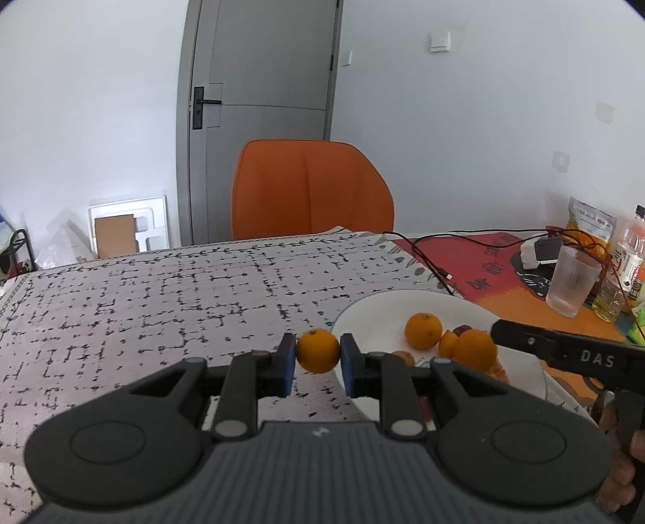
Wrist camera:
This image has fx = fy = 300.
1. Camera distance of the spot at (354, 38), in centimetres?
126.6 centimetres.
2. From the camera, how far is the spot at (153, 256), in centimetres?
41.2 centimetres.
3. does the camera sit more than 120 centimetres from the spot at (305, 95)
Yes.
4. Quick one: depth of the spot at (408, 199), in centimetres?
117.5 centimetres.
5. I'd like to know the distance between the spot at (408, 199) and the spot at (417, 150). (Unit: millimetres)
208 millimetres.
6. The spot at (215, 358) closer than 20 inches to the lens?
Yes.
